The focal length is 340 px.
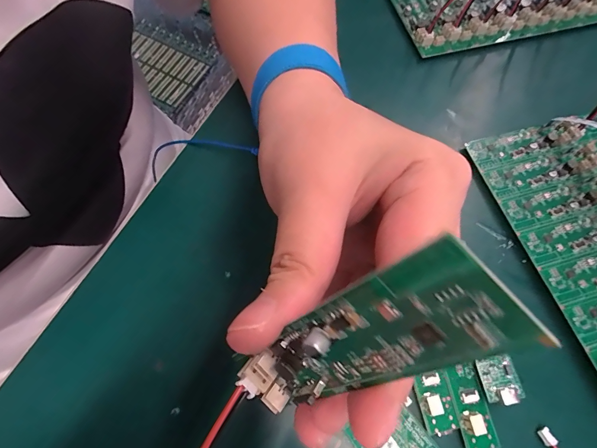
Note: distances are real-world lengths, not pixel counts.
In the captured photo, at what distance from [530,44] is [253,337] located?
1.045 ft

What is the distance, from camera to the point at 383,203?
10.4 cm

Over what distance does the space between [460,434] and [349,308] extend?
145 mm

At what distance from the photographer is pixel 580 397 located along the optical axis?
0.168 metres

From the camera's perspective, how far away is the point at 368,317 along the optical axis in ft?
0.211

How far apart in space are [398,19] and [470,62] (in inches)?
2.67

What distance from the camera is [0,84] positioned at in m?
0.146

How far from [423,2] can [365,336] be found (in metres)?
0.303

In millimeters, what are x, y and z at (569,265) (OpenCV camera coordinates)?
(152, 23, 189)

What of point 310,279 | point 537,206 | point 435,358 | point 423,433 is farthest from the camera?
point 537,206

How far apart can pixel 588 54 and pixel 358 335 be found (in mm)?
351

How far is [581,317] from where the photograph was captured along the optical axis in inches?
6.99

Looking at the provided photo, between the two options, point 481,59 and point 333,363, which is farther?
point 481,59

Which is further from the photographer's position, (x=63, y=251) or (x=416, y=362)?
(x=63, y=251)

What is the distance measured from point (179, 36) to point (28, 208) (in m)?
0.649

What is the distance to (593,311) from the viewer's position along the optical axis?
0.179 m

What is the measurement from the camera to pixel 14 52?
0.145 meters

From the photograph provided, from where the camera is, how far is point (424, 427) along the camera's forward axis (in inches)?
6.43

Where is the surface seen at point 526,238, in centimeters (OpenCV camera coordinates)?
(13.2, 0.9, 19.5)

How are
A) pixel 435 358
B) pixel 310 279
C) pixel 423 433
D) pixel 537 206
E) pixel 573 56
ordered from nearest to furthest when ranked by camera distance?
1. pixel 435 358
2. pixel 310 279
3. pixel 423 433
4. pixel 537 206
5. pixel 573 56

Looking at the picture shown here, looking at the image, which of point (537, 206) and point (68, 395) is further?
point (537, 206)

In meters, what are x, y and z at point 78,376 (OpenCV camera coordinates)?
(-0.121, 0.084, 0.186)

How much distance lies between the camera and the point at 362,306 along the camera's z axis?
0.064m
